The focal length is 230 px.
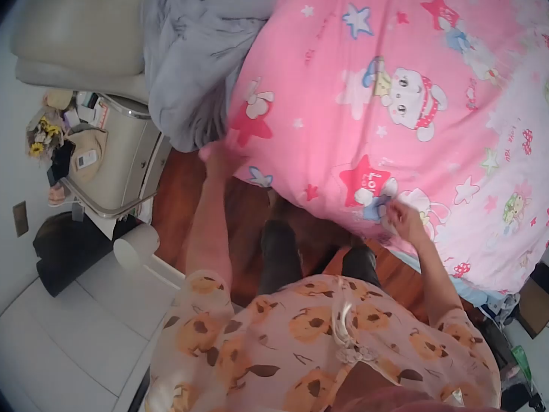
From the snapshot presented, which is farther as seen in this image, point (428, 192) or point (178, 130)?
point (178, 130)

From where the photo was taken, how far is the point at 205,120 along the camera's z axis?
0.62 meters

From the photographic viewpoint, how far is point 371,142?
52.4cm

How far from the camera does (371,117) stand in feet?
1.65

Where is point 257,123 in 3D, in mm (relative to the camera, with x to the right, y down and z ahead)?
(-41, -188, 501)

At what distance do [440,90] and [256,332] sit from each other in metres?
0.68

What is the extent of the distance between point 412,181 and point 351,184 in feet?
0.59

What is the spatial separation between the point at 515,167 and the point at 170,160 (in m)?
1.50

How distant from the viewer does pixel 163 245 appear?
1.33 metres

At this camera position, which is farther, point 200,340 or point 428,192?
point 428,192

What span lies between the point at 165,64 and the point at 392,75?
23.21 inches

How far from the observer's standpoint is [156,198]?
3.925ft

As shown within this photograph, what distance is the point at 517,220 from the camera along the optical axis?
1.681ft

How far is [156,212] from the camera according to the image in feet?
4.08

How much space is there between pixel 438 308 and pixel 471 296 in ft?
3.07

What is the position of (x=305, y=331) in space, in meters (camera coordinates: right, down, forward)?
(0.033, 0.150, 0.243)

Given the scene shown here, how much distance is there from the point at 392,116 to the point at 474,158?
320 millimetres

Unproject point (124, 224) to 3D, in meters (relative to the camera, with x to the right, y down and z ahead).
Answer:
(-0.934, 0.108, 1.203)

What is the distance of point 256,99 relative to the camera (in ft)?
1.55

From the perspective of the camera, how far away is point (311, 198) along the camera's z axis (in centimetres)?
62.2

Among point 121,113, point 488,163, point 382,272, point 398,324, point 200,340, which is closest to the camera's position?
point 200,340

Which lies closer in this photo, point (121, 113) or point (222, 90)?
point (222, 90)

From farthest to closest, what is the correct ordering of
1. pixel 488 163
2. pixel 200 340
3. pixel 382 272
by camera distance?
pixel 382 272 → pixel 488 163 → pixel 200 340
